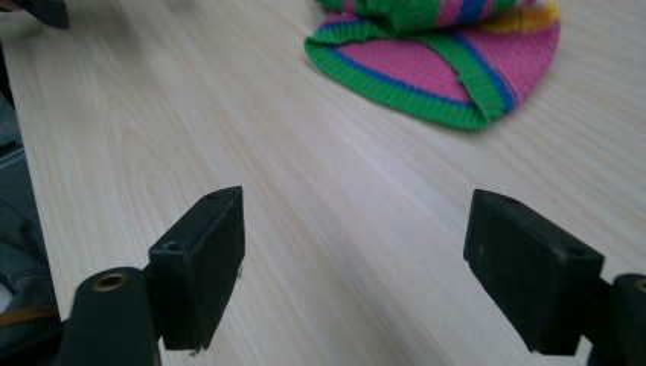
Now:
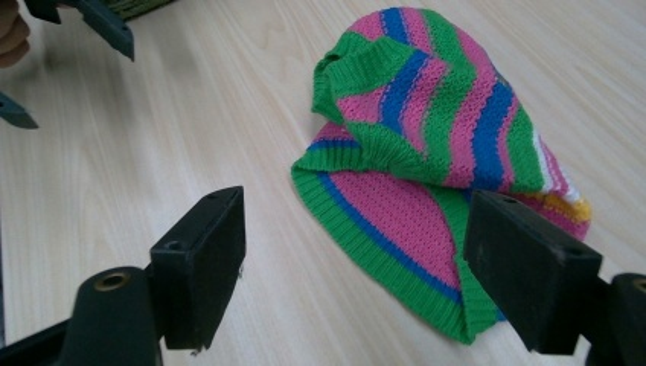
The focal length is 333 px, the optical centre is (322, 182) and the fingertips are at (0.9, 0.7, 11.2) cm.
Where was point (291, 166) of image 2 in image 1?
[303, 44]
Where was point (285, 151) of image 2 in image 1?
[294, 42]
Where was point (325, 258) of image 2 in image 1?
[344, 103]
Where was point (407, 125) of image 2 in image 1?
out of view
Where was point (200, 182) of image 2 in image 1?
[219, 74]
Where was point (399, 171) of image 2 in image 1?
[400, 19]
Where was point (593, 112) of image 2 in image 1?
out of view
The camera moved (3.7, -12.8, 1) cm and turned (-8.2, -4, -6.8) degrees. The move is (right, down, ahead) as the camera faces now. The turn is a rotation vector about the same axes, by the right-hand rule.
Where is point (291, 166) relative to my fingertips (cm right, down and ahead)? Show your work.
Match in image 1: (303, 44)
Lens distortion: small
Without the rotation = (303, 44) rotated by (8.2, 4, 6.8) degrees = (346, -16)
Parallax in y = -16 - 166 = -182 px
Pixels from centre = -16 - 182 = -198 px
Depth = (focal length * move down - pixels from centre * move ahead) / parallax = (333 * (-12.8) - (-198) * 1) / (-182) = (-4262.4 - (-198)) / (-182) = -4064.4 / (-182) = 22.3 cm
Right of the camera = (x - centre x) * depth / focal length = (291 - 322) * 22.3 / 333 = -2.1 cm
Down from the camera = (y - centre y) * depth / focal length = (166 - 182) * 22.3 / 333 = -1.1 cm
From the fingertips = (right, down, depth) - fingertips = (-2.1, -1.1, 22.3) - (0.9, 0.7, 11.2) = (-3.0, -1.8, 11.1) cm
Between the fingers? no
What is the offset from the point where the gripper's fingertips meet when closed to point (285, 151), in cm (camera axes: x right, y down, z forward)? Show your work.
Match in image 1: (294, 42)
Lens distortion: small
Without the rotation = (294, 42) rotated by (8.2, 4, 6.8) degrees = (337, -19)
Parallax in y = -19 - 151 = -170 px
Pixels from centre = -19 - 182 = -201 px
Depth = (focal length * move down - pixels from centre * move ahead) / parallax = (333 * (-12.8) - (-201) * 1) / (-170) = (-4262.4 - (-201)) / (-170) = -4061.4 / (-170) = 23.9 cm
Right of the camera = (x - centre x) * depth / focal length = (285 - 322) * 23.9 / 333 = -2.7 cm
Down from the camera = (y - centre y) * depth / focal length = (151 - 182) * 23.9 / 333 = -2.2 cm
From the fingertips = (right, down, depth) - fingertips = (-2.7, -2.2, 23.9) - (0.9, 0.7, 11.2) = (-3.6, -2.9, 12.7) cm
Between the fingers? no
